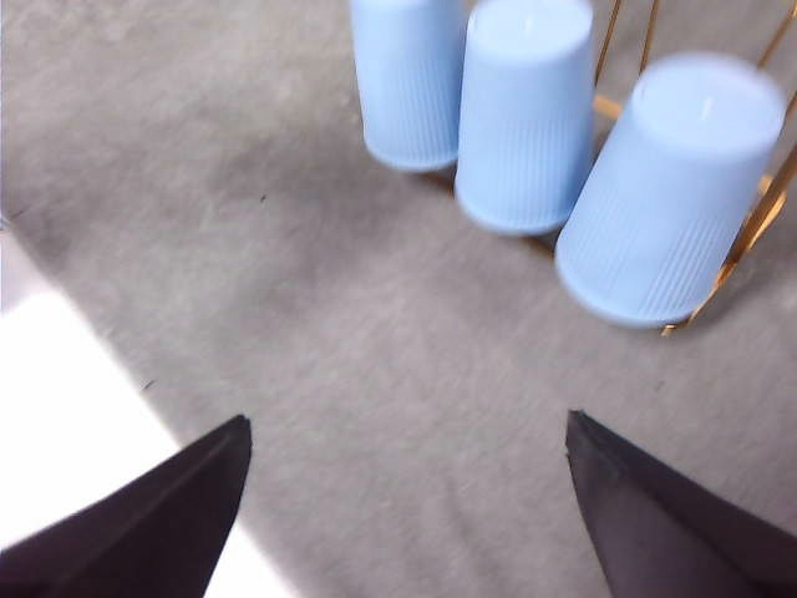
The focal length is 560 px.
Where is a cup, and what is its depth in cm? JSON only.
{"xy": [665, 202], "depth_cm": 22.5}
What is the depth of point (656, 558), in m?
0.086
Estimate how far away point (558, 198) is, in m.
0.301
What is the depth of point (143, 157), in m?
0.472
